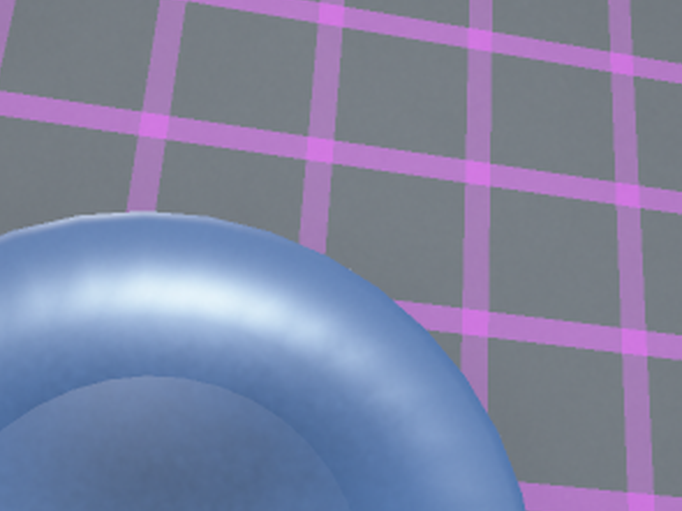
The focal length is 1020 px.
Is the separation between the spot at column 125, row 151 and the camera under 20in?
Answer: Yes
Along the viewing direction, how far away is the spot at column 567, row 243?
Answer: 11.9in
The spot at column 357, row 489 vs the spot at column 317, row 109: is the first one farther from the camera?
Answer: No
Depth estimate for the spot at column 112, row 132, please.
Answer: 11.5in
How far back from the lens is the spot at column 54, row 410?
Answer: 10.0in
